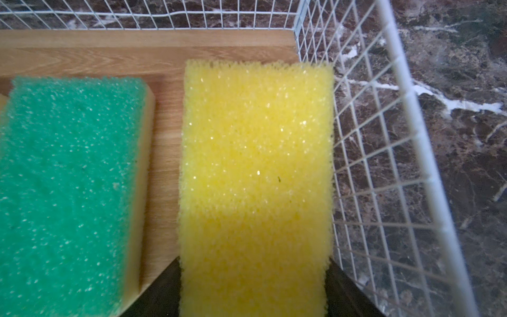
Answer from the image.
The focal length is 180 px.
Q: Listing the yellow sponge at x=256, y=188 and the green sponge at x=76, y=126 by position from left to right, someone accidentally reversed the order. Which ended up last, the green sponge at x=76, y=126 or the yellow sponge at x=256, y=188?
Options: the green sponge | the yellow sponge
A: the green sponge
Q: Suppose the green sponge at x=76, y=126 gets packed so it sits right over the yellow sponge at x=256, y=188. In the photo, does the green sponge at x=76, y=126 move right or left?
Options: right | left
A: right
Q: If this picture were rotated 90 degrees counterclockwise, which of the yellow sponge at x=256, y=188 or the green sponge at x=76, y=126 would be further left?
Options: the green sponge | the yellow sponge
A: the green sponge
Q: Which of the yellow sponge at x=256, y=188 or the green sponge at x=76, y=126 would a wiper moving upward from the image's bottom border reach sooner?
Options: the yellow sponge | the green sponge
A: the yellow sponge
